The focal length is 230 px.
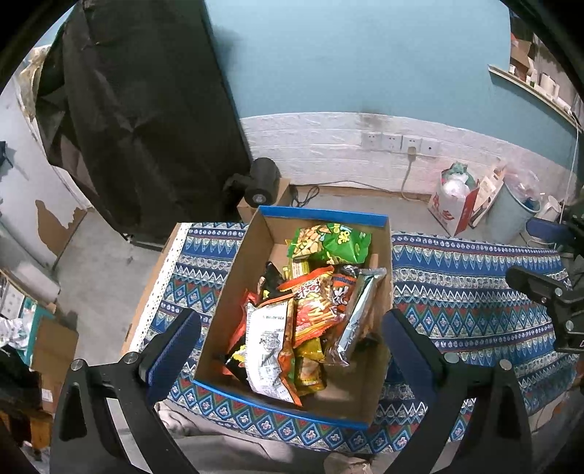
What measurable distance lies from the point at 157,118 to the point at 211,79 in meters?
0.291

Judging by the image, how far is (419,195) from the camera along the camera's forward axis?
37.26 inches

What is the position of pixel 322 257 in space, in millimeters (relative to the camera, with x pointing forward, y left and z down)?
(366, -52, 20)

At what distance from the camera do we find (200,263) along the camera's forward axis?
0.486 metres

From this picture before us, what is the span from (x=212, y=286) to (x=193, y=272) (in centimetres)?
6.5

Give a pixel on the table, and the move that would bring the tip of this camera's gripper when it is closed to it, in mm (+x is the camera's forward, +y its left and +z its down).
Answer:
(475, 303), offset (193, -369, 81)

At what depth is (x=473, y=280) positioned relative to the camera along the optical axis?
1.138 feet

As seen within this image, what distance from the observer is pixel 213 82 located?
1.979 feet

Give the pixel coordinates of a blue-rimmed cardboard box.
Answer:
[263,241]

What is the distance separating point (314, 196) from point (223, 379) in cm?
92.8

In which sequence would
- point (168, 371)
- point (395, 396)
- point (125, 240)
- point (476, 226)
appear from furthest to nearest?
point (125, 240) → point (476, 226) → point (395, 396) → point (168, 371)

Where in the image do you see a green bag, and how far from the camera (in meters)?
(330, 243), 0.355 meters

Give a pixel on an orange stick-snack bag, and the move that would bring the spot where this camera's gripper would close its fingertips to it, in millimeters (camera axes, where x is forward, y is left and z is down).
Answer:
(314, 306), offset (138, -30, 41)

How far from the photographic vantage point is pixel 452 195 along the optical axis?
0.661 metres

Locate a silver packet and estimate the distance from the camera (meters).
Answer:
[360, 314], 0.273 meters

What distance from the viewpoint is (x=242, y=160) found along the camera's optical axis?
917 millimetres

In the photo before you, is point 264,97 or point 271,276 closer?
point 271,276

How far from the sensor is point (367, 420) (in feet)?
0.635

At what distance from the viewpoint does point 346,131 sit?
0.797m

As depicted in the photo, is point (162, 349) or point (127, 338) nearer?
point (162, 349)

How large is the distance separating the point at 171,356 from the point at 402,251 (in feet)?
1.373

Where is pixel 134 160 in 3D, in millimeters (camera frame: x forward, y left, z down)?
(456, 412, -226)
